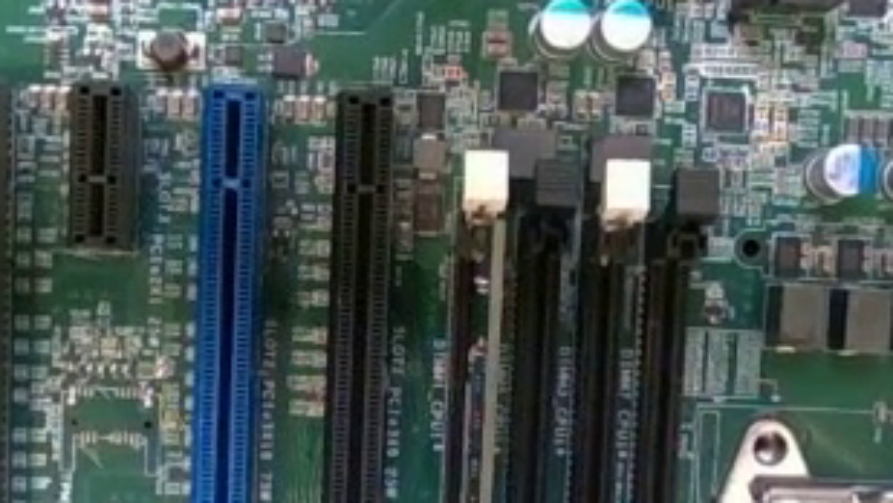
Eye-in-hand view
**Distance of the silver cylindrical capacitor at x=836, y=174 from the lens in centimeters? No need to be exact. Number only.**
17

